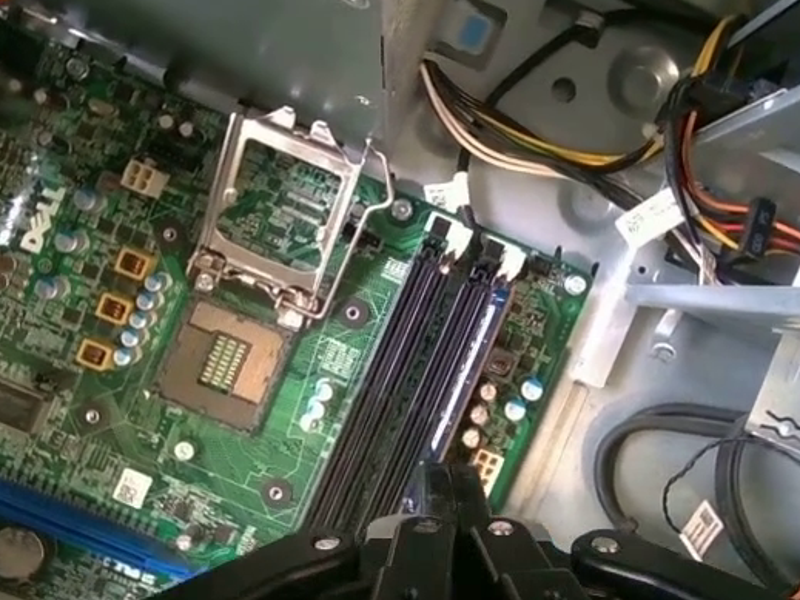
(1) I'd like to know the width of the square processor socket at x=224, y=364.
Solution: Looks like 4.0 cm.
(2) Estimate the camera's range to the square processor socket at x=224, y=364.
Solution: About 23.1 cm from the camera.
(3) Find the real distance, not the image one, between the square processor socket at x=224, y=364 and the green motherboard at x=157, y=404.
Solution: Around 3.0 cm, point to point.
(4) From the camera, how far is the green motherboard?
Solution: 23.1 cm or so.
